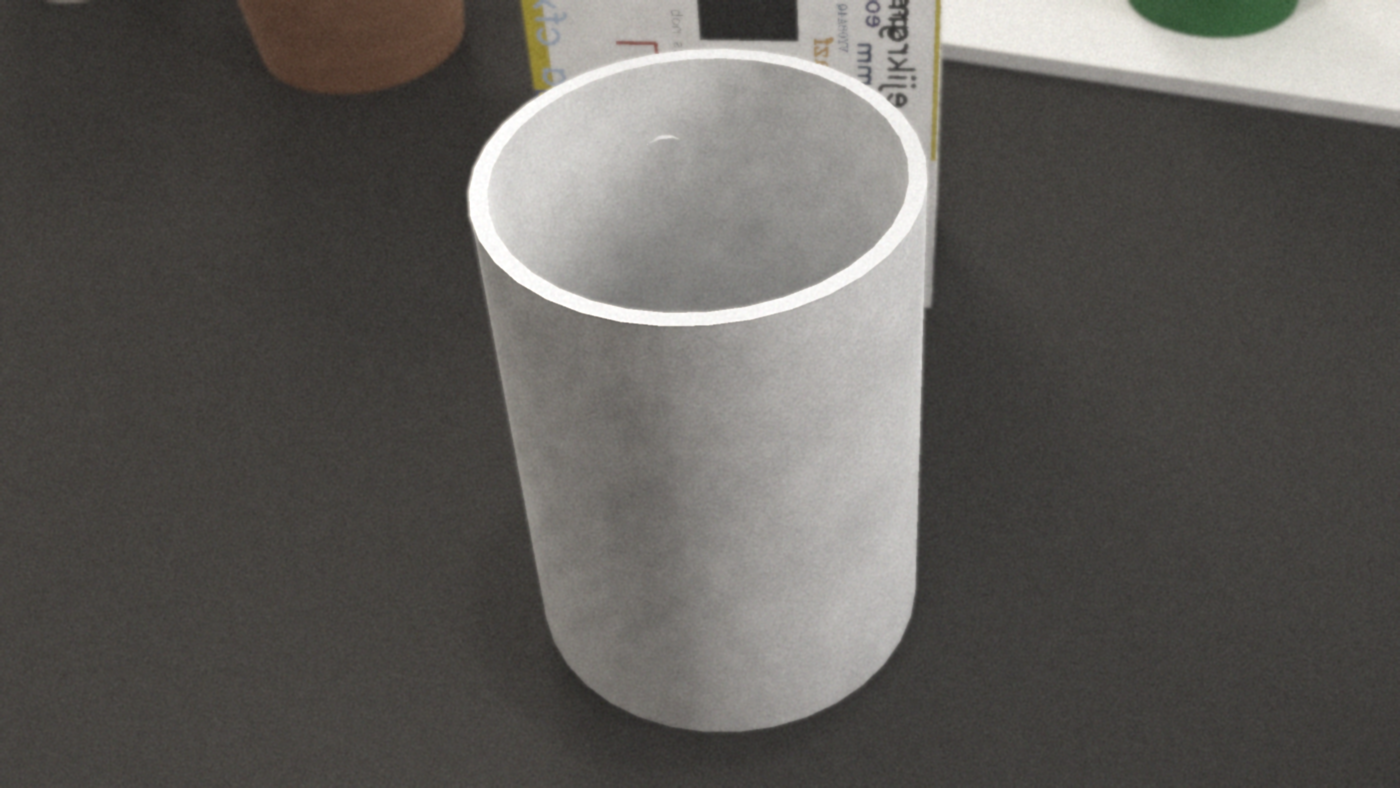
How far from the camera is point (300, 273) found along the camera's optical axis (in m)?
0.46

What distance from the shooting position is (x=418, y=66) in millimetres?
526

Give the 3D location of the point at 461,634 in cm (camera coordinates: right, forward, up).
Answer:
(-4.9, 37.4, -5.0)

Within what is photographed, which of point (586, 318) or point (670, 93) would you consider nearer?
point (586, 318)

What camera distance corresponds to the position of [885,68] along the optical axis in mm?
393

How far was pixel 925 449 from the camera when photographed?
40.5 cm

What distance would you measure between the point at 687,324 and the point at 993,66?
0.859ft

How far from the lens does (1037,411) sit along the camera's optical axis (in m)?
0.41

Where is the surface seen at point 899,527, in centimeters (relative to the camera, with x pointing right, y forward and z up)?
(3.8, 34.1, -2.5)

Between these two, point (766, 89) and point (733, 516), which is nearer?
point (733, 516)

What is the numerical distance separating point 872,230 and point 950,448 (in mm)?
82

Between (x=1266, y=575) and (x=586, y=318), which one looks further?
(x=1266, y=575)

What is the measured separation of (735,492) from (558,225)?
0.07 m

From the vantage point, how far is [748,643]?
13.14 inches

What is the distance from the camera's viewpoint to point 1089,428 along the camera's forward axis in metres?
0.41

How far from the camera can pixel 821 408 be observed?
29.9 cm

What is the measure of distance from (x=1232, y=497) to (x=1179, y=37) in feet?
0.57

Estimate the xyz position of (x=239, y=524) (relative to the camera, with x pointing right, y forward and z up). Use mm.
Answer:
(-102, 401, -29)

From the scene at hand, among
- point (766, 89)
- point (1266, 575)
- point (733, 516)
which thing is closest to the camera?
point (733, 516)

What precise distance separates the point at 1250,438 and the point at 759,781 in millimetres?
140

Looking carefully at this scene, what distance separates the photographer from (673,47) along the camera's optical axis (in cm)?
39.6

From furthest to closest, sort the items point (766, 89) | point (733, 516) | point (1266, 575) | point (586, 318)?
point (1266, 575)
point (766, 89)
point (733, 516)
point (586, 318)

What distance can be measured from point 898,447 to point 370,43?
0.25 m
